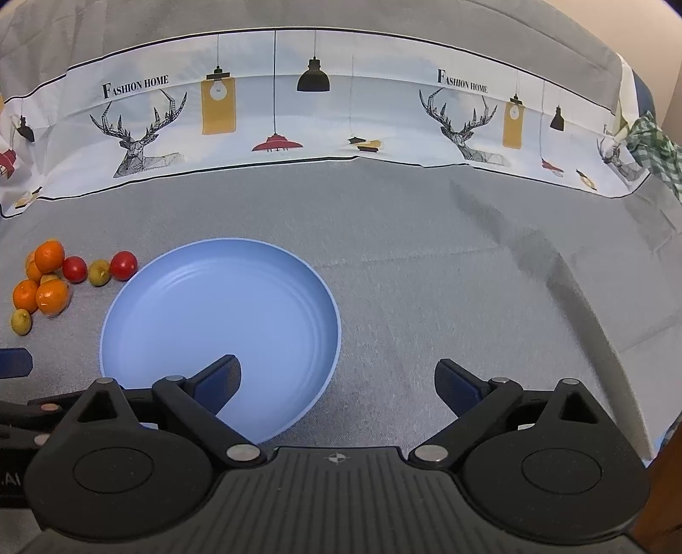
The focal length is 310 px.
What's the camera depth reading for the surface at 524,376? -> approx. 25.6 cm
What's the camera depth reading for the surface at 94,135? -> approx. 41.8 cm
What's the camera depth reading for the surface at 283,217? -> approx. 36.3 cm
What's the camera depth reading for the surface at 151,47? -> approx. 36.1 cm
